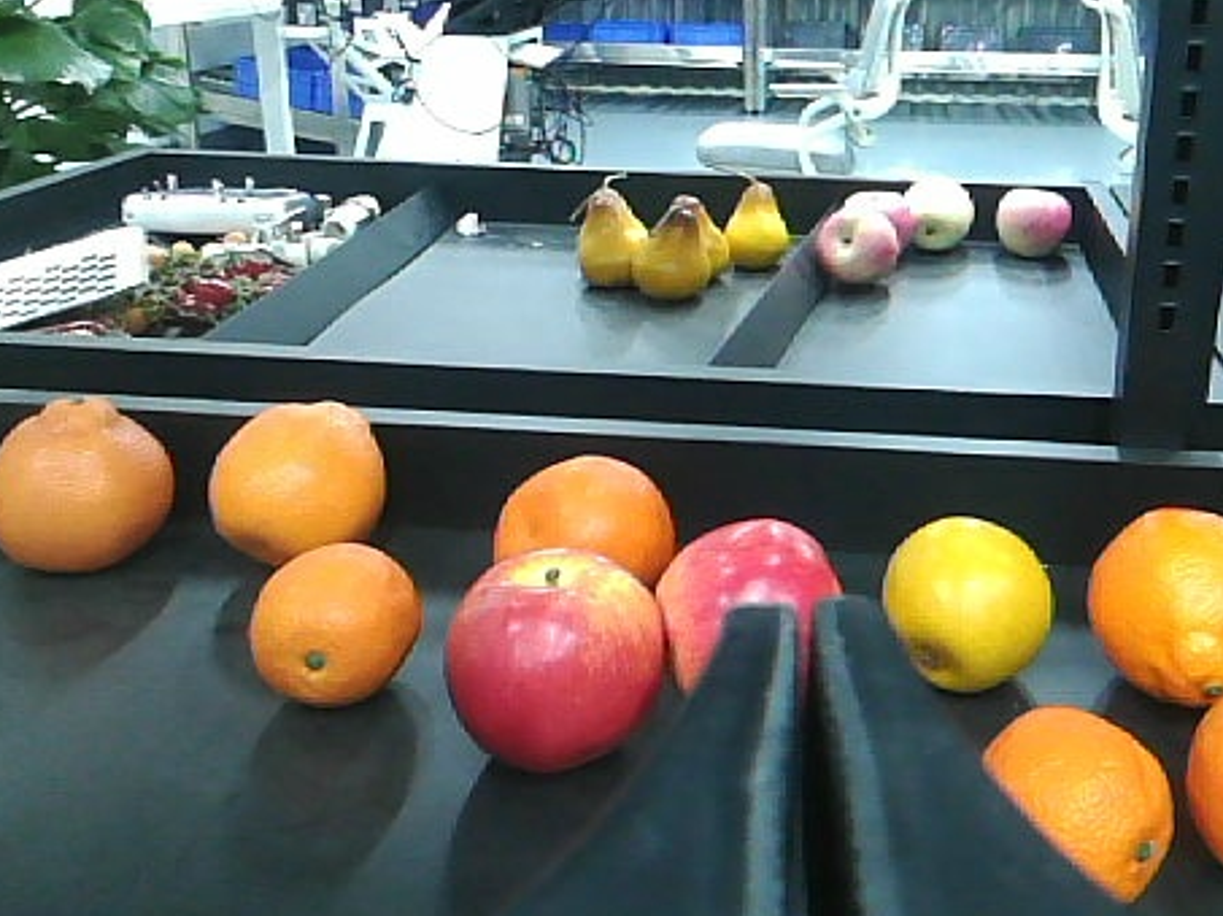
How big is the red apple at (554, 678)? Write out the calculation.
Real size ≈ 9.5 cm
Endpoints: (554, 549), (554, 771)
Size in the image = 771 - 549 = 222 px
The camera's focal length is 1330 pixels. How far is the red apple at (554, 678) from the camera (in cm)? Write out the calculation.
Distance = focal length · real size / size in the image = 1330 · 9.5 / 222 = 56.9 cm
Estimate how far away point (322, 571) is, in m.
0.63
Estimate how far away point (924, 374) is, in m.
1.12
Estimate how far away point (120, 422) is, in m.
0.77
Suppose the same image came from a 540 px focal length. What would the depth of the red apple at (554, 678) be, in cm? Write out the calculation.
Distance = focal length · real size / size in the image = 540 · 9.5 / 222 = 23.1 cm
